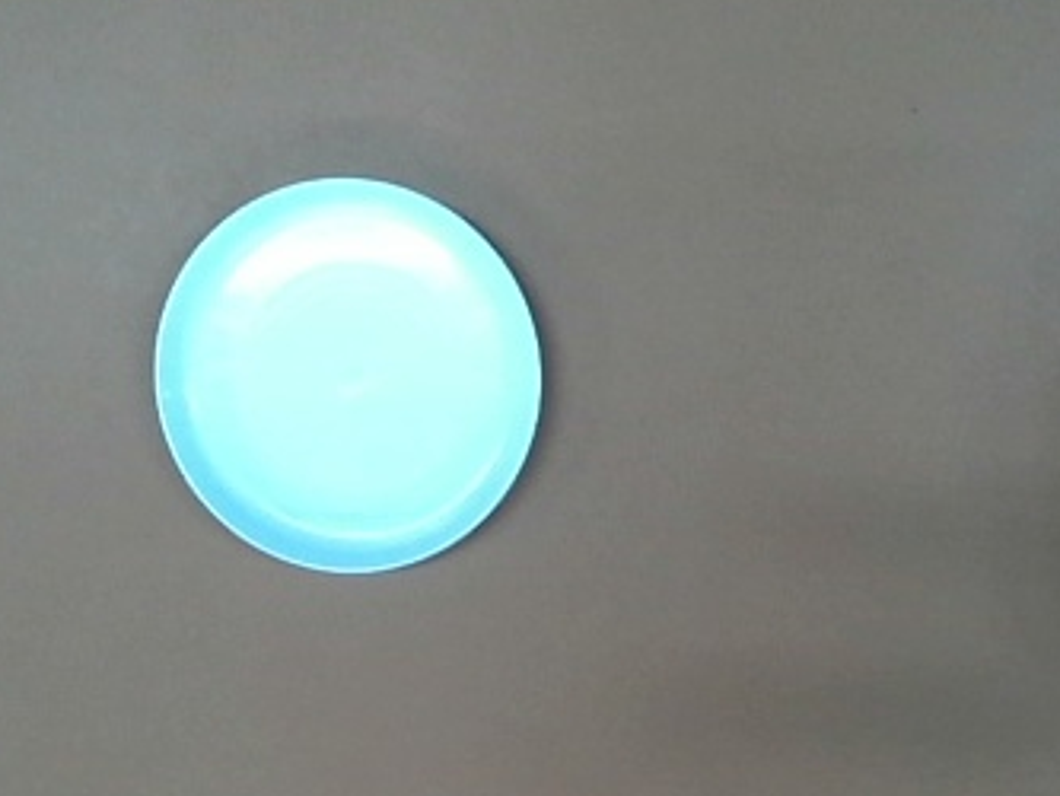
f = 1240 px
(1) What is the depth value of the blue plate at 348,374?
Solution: 597 mm
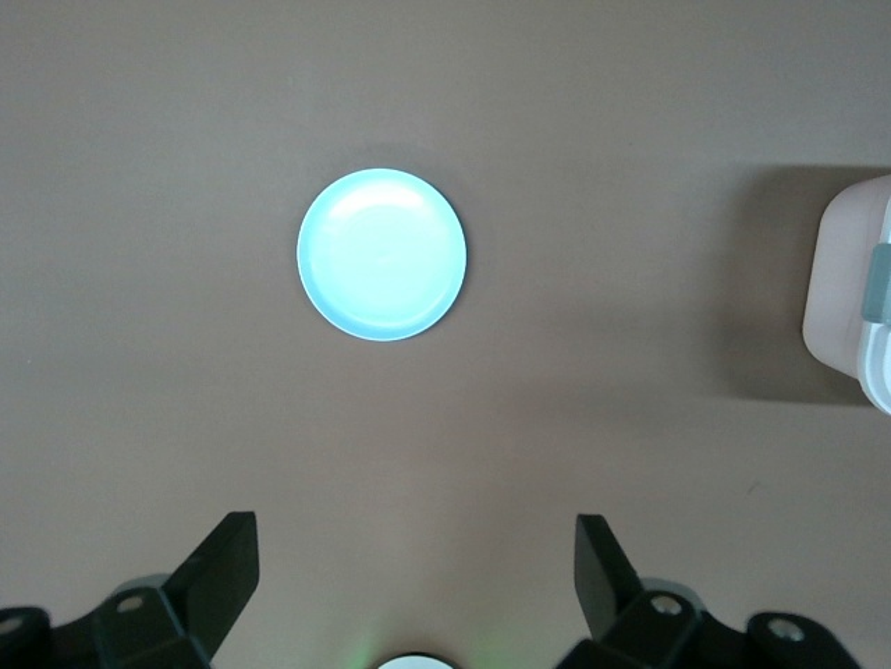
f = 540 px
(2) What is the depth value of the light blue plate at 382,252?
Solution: 598 mm
